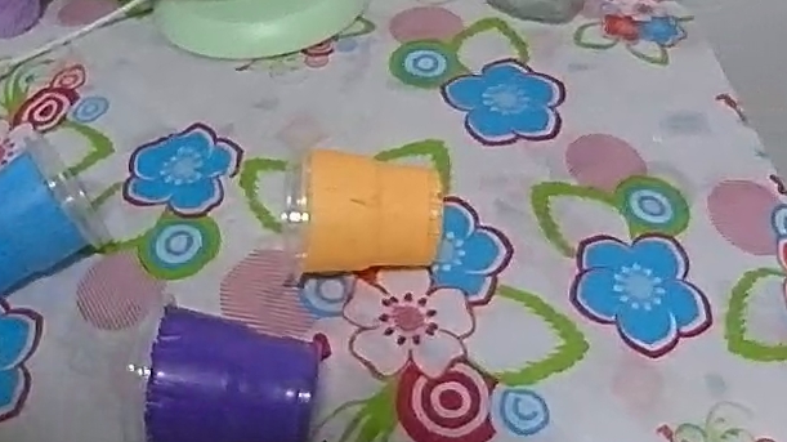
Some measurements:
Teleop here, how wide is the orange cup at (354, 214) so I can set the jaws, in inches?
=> 3 in
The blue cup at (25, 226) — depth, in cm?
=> 41 cm
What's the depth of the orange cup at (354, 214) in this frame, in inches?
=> 16 in
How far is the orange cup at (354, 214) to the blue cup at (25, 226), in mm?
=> 179 mm
